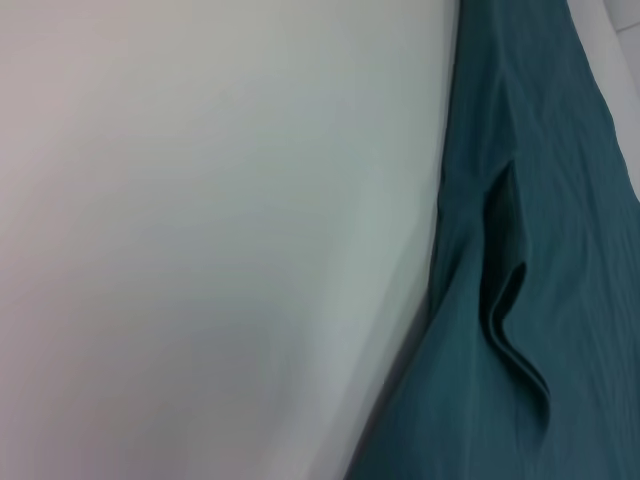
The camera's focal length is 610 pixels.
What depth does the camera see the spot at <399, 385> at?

About 23.0 centimeters.

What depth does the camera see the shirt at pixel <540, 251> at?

About 41.7 centimeters.

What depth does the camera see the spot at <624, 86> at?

About 93.1 centimeters.

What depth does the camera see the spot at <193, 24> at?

About 17.7 centimeters.

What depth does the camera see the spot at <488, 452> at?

About 28.3 centimeters.

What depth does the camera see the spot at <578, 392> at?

About 41.7 centimeters.

